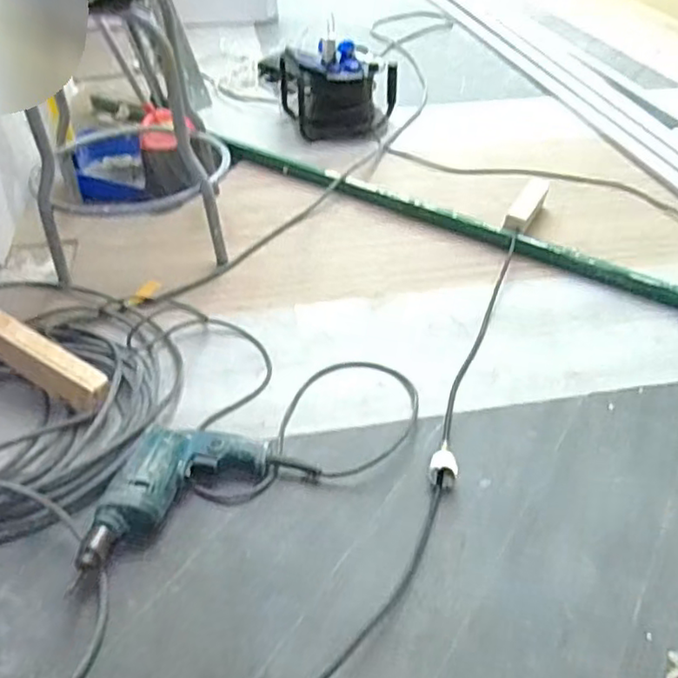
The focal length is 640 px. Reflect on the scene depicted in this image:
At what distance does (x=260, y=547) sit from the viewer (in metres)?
0.765

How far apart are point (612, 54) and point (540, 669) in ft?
6.736

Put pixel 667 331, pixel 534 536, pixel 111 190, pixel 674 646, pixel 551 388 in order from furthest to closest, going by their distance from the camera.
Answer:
pixel 111 190
pixel 667 331
pixel 551 388
pixel 534 536
pixel 674 646

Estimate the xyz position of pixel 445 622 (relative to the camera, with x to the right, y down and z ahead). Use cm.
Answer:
(11.5, 30.6, 68.7)

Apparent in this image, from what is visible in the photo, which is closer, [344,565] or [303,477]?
[344,565]

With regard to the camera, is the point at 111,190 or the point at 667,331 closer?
the point at 667,331

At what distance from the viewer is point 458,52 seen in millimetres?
2179

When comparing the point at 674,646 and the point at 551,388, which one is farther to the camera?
the point at 551,388

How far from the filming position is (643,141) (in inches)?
61.92

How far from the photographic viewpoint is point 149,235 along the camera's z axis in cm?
131.1

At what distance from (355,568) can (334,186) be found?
89.5 centimetres

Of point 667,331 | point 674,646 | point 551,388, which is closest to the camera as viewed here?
point 674,646

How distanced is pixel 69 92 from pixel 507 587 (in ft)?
6.063

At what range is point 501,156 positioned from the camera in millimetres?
1646

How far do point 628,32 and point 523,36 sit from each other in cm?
35.1

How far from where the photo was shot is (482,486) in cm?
83.2

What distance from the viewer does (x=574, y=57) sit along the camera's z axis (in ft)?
7.019

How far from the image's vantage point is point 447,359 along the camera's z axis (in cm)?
101.1

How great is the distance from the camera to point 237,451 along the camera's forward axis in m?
0.831

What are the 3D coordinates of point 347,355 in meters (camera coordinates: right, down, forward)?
(0.013, 0.027, 1.011)

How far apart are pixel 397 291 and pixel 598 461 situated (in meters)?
0.466

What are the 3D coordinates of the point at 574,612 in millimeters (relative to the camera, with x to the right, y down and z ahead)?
(259, 301, 702)

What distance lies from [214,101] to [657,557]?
5.188 ft
